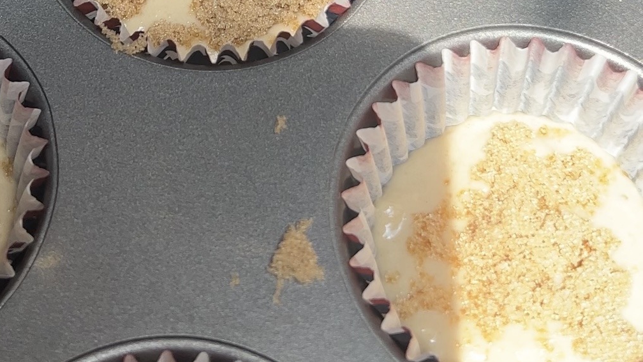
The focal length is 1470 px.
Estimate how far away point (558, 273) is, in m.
0.269
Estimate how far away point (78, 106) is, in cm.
27.0
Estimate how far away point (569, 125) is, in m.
0.286
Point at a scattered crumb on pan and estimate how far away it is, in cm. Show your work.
Pixel: (295, 258)
Opposite edges: (277, 302), (305, 219)
Size in pixels = sqrt((305 - 277)^2 + (302 - 219)^2) = 88 px
Actual size ≈ 1.5 cm
Depth = focal length * actual size / size in pixels = 1470 * 1.5 / 88 = 25.1 cm
